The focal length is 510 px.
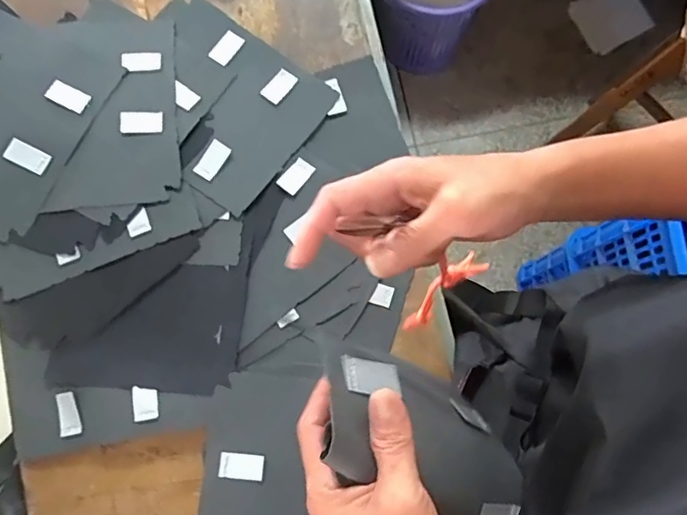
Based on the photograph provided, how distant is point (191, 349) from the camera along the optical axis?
464mm

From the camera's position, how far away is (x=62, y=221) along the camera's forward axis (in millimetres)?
486

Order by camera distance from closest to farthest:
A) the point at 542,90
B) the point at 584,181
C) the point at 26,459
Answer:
1. the point at 584,181
2. the point at 26,459
3. the point at 542,90

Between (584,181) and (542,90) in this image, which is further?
(542,90)

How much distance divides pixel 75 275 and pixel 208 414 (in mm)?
177

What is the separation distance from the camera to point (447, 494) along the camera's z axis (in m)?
0.271

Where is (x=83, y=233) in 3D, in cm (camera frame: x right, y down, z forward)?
(-23.6, -1.9, 48.4)

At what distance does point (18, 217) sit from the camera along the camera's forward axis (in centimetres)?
48.8

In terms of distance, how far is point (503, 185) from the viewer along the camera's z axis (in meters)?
0.262

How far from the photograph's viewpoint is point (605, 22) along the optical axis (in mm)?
1440

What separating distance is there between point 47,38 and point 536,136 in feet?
3.787

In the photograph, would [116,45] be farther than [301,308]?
Yes

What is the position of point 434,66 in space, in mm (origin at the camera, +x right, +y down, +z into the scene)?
(246, -501, 1399)

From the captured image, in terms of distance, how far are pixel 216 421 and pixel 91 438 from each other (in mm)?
111

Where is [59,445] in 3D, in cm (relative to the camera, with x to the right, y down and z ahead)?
(-24.5, 16.5, 44.4)

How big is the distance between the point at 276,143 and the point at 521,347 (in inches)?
11.89

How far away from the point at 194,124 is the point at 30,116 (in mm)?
150

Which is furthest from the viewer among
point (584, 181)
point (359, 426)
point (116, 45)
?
point (116, 45)

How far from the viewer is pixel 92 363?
459 millimetres

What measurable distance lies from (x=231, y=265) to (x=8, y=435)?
0.251 meters

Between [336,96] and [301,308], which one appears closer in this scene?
[301,308]

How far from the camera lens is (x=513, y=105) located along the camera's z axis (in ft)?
4.604

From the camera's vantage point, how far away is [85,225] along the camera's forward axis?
48.5 cm
